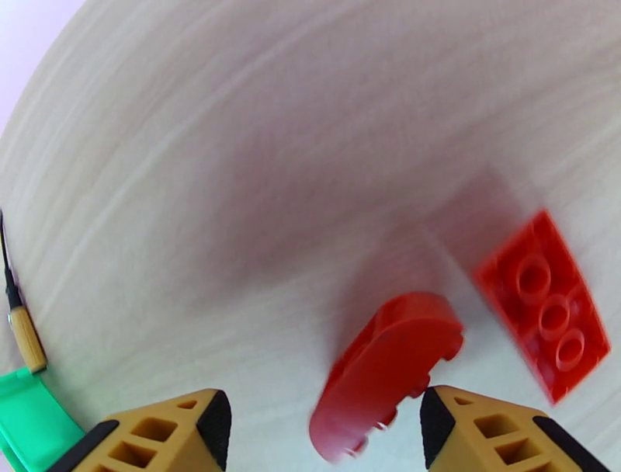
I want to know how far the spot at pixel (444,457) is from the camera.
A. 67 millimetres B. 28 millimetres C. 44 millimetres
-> A.
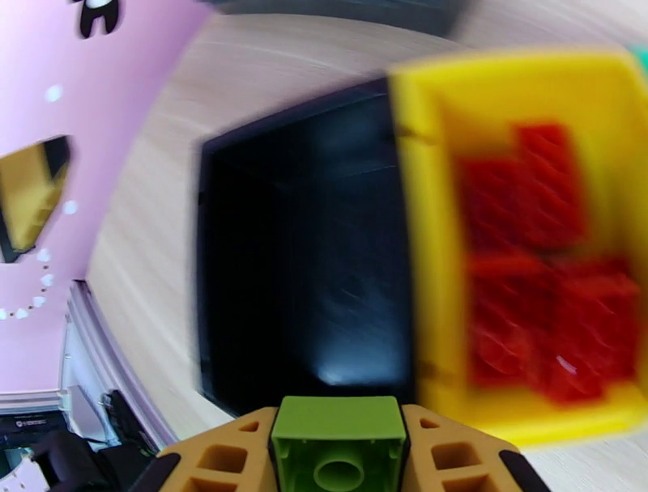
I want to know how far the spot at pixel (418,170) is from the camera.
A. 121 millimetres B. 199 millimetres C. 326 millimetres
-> A.
